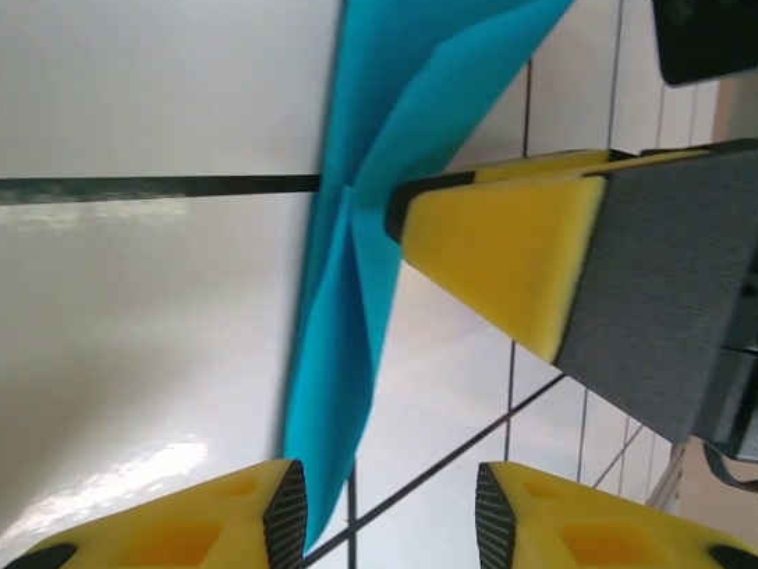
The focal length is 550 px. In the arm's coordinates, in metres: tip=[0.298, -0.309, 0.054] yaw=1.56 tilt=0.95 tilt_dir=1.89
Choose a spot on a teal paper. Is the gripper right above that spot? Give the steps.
Teal paper: pixel (443, 24)
Going straight down, the gripper lands at: (227, 417)
Gap right in the picture ≈ 0.073 m
Gap up in the picture ≈ 0.094 m
Picture right, in the arm's axes = (cos(yaw), sin(yaw)) = (cos(1.56), sin(1.56)) = (0.011, 1.000)
Picture up, in the arm's axes = (-sin(yaw), cos(yaw)) = (-1.000, 0.011)
Move = gap right · picture right + gap up · picture up = 0.073 · (0.011, 1.000) + 0.094 · (-1.000, 0.011) = (-0.093, 0.074) m
Goal = tip + move = (0.298, -0.309) + (-0.093, 0.074) = (0.205, -0.235) m
Distance to move = √((-0.093)² + 0.074²) = 0.119 m
Lined up (within 0.02 m)? 0.119 ≥ 0.02, so no
